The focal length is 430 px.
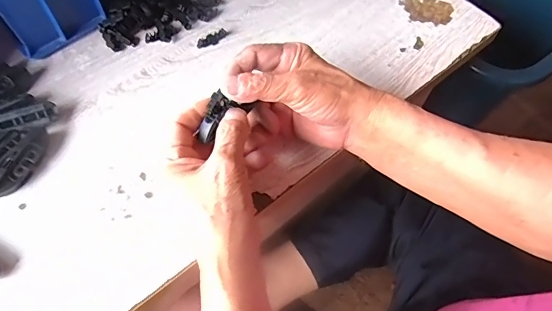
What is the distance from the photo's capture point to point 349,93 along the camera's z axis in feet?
1.155

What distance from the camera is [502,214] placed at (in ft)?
1.115

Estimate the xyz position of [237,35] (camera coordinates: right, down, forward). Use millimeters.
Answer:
(-43, -134, 483)

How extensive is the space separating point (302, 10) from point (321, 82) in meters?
0.191

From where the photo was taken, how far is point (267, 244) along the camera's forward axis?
58.3 cm

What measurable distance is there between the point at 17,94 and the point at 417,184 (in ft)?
1.272

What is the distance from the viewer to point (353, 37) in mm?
484

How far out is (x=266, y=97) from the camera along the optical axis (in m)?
0.348

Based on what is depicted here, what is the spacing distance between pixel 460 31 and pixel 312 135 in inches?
9.19

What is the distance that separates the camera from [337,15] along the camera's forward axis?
0.504 m

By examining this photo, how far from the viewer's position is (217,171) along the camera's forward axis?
1.015 feet

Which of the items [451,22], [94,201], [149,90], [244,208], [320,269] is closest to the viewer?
[244,208]

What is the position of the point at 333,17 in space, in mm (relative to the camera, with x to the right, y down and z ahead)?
(67, -159, 502)

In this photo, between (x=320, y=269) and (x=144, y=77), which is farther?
(x=320, y=269)

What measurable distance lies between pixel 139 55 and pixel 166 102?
0.071 metres

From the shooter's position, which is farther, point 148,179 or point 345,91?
point 148,179

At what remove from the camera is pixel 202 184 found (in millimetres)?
309

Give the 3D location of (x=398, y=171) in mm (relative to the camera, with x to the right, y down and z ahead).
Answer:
(105, 14, 374)

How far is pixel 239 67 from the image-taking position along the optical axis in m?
0.362

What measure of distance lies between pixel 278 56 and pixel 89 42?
237mm

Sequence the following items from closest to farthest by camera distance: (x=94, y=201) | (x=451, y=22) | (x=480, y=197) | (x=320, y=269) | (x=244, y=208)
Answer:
(x=244, y=208) < (x=480, y=197) < (x=94, y=201) < (x=451, y=22) < (x=320, y=269)

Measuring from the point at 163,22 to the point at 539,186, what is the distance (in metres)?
0.395
